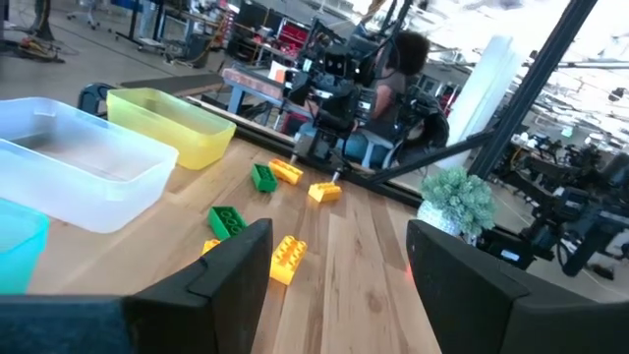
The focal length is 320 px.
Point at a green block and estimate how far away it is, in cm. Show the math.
Pixel: (226, 220)
Edges: (212, 228), (237, 212)
Size in the image = sqrt((237 - 212)^2 + (228 - 212)^2) = 30 px
Real size ≈ 3.8 cm
Depth = focal length * real size / size in the image = 320 * 3.8 / 30 = 40.5 cm
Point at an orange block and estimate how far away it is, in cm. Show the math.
Pixel: (289, 173)
Edges: (269, 164), (300, 179)
Size in the image = sqrt((300 - 269)^2 + (179 - 164)^2) = 34 px
Real size ≈ 6.8 cm
Depth = focal length * real size / size in the image = 320 * 6.8 / 34 = 64.0 cm
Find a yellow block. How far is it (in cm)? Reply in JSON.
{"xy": [289, 254], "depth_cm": 37.5}
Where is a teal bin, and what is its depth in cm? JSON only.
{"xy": [23, 221], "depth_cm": 22.5}
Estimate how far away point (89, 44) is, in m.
3.676
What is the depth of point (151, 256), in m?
0.321
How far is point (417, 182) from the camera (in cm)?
80.2
